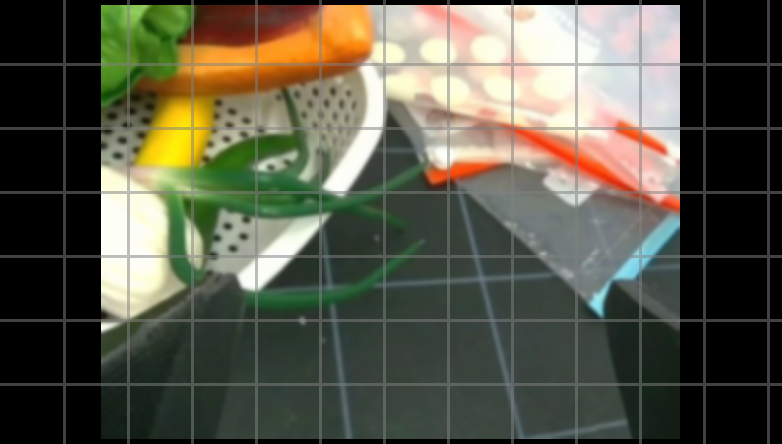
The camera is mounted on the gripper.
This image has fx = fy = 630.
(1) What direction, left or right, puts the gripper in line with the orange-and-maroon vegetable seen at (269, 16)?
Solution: left
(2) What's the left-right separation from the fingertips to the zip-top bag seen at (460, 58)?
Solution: right 2.4 centimetres
